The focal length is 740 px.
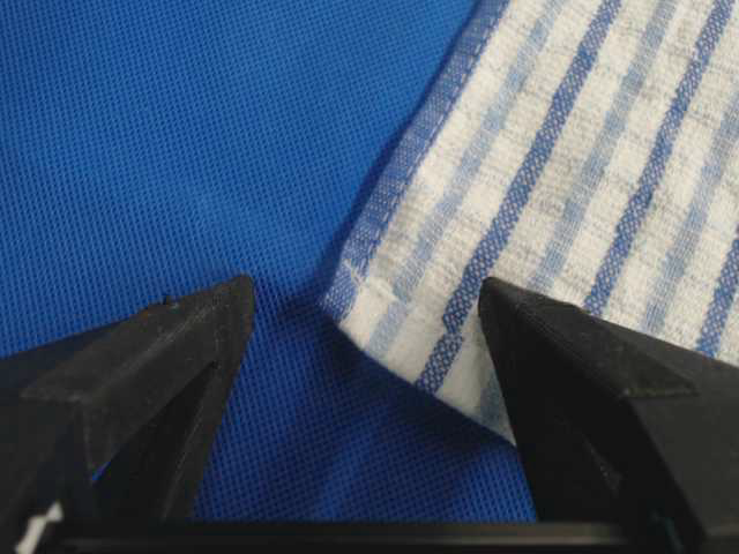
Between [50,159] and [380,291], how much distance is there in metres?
0.082

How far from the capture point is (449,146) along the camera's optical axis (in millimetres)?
172

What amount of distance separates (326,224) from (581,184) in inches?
2.37

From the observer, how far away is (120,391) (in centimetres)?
10.0

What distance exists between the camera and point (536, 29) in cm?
18.1

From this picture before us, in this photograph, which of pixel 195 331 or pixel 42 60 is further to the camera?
pixel 42 60

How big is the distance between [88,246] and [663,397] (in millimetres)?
124

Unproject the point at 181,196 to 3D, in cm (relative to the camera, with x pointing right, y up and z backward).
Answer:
(-4.0, 1.7, -16.8)

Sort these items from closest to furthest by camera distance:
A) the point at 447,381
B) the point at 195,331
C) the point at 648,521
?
the point at 648,521 → the point at 195,331 → the point at 447,381

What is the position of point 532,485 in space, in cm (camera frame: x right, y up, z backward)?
(3.1, -3.8, -13.0)

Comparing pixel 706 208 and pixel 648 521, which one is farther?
pixel 706 208

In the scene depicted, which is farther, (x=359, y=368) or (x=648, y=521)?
(x=359, y=368)

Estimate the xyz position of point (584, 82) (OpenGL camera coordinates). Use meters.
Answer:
(0.055, 0.046, -0.178)

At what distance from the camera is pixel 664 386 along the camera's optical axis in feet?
0.317

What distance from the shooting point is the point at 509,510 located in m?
0.155

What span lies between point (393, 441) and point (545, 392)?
0.042 m

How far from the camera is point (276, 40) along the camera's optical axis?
17.8cm

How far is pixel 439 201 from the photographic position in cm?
16.8

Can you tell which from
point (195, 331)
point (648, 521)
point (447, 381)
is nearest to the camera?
point (648, 521)

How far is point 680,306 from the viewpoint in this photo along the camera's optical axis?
165 millimetres

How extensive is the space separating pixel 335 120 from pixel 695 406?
0.356 ft

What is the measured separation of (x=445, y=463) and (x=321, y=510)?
0.092 feet

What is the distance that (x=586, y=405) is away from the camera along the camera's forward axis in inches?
4.06
